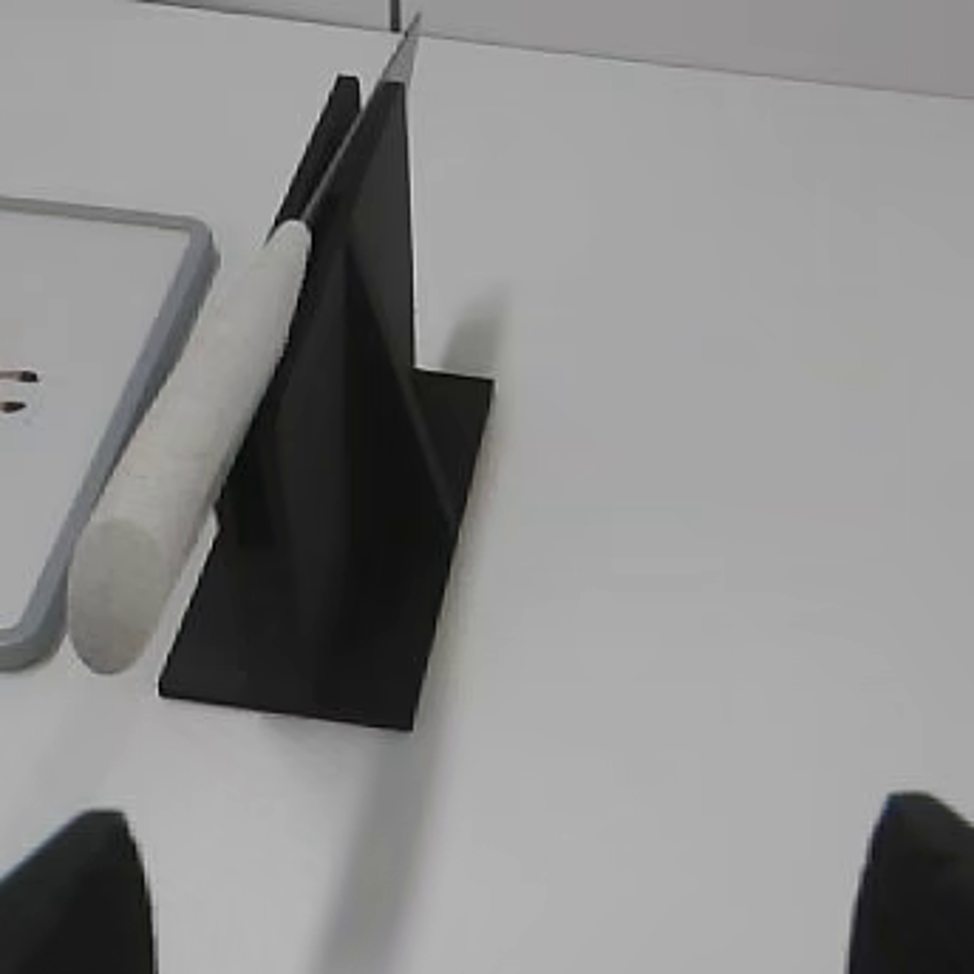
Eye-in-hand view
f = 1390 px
The separation between the fingertips and the stand at 335,457 measures 28.5 centimeters.
